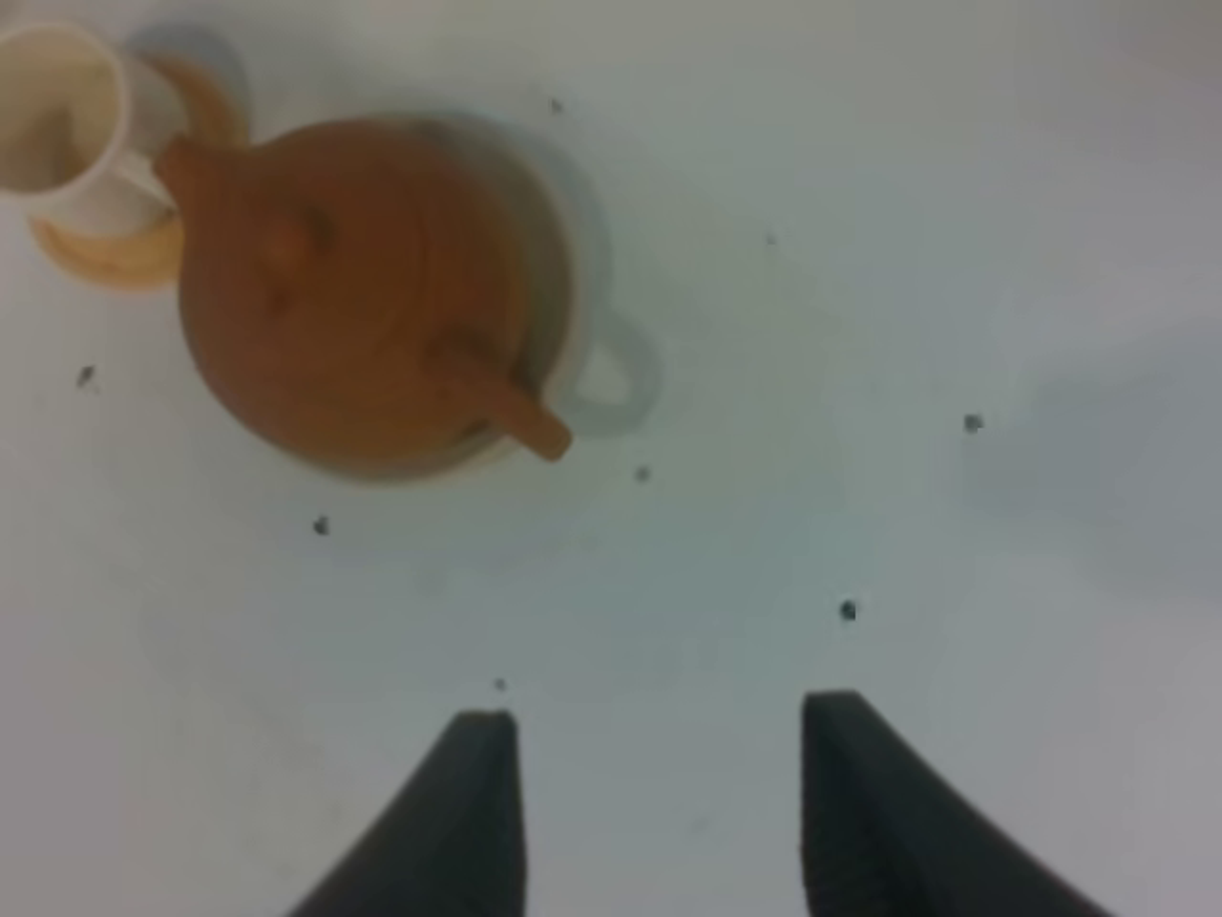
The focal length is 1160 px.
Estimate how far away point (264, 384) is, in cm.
28.3
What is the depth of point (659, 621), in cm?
32.0
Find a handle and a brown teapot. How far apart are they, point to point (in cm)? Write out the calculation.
Handle: pixel (455, 362), depth ≈ 28.0 cm
Brown teapot: pixel (358, 287), depth ≈ 27.5 cm
Difference in the image plane ≈ 2.8 cm
Depth difference = 28.0 − 27.5 = 0.5 cm
Distance = √(difference in the image plane² + depth difference²) = √(2.8² + 0.5²) = 2.8 cm
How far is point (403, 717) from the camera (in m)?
0.33
